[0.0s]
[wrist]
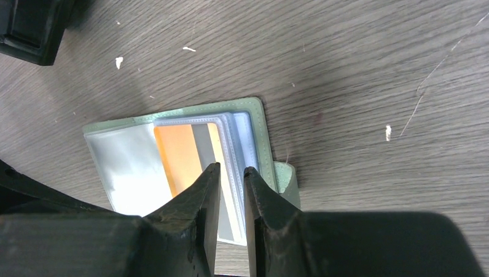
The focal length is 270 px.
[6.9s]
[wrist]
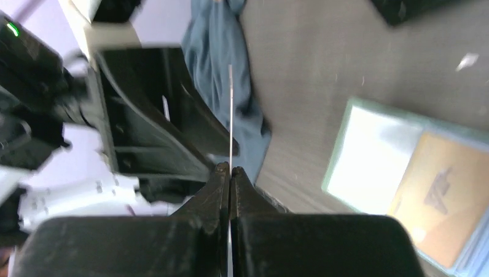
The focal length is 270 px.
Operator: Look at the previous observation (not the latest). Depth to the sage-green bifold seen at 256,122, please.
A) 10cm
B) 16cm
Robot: B
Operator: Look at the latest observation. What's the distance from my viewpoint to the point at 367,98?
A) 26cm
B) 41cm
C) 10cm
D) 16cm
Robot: A
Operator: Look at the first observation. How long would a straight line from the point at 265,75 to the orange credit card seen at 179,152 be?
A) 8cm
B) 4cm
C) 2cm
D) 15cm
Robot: A
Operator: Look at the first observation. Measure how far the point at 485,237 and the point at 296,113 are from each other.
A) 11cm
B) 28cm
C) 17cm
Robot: A
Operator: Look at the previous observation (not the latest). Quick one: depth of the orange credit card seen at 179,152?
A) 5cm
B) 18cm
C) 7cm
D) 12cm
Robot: B
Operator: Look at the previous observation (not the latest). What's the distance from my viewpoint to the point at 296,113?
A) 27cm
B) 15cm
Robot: B
